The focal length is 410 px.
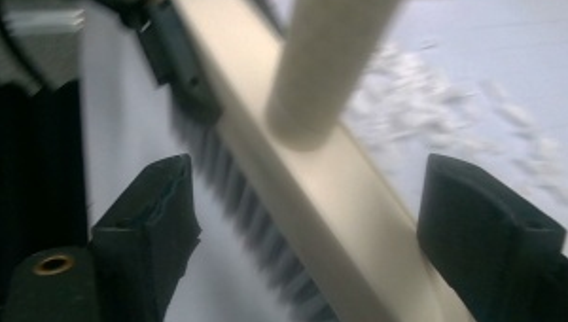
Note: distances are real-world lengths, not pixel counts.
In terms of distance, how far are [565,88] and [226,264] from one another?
32.2 cm

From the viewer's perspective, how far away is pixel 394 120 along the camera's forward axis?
30.1 centimetres

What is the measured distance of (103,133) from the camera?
0.259 metres

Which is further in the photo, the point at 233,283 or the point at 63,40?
the point at 63,40

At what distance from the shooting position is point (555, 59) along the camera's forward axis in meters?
0.375

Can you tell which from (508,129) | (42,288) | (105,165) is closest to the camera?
(42,288)

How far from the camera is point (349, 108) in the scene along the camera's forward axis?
11.81 inches

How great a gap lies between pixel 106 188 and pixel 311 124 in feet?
0.592

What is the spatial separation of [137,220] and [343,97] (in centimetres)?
5.1

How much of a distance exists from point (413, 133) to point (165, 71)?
0.705 feet

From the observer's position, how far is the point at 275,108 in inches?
3.91

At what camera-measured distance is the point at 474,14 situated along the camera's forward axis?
15.69 inches

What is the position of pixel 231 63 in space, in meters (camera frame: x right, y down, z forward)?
(-0.015, -0.027, 0.116)

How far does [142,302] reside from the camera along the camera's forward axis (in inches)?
2.75

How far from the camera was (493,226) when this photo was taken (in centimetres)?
7.5

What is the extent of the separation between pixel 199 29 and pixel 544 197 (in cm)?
26.6

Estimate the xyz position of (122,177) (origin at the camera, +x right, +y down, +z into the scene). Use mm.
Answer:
(-97, 10, 244)

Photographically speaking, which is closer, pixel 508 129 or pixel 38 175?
pixel 38 175

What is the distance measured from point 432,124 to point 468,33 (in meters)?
0.129

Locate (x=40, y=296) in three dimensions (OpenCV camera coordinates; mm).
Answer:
(-36, 20, 59)

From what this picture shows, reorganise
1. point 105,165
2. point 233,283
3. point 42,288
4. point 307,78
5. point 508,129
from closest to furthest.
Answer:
point 42,288, point 307,78, point 233,283, point 105,165, point 508,129

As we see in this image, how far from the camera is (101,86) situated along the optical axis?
28.2 centimetres

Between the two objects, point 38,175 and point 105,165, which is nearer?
point 105,165
